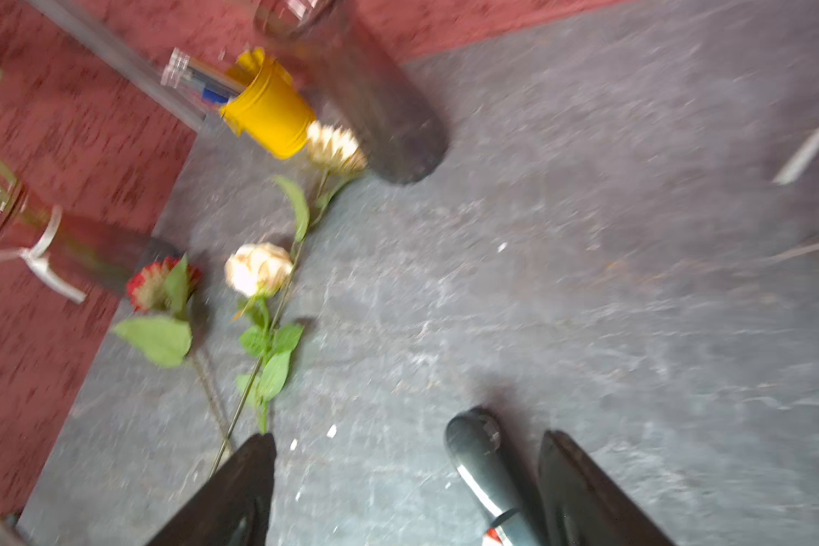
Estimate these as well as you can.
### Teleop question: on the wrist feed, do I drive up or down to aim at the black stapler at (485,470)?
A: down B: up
A

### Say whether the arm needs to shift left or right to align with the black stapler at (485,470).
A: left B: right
B

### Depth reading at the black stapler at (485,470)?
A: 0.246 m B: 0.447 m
A

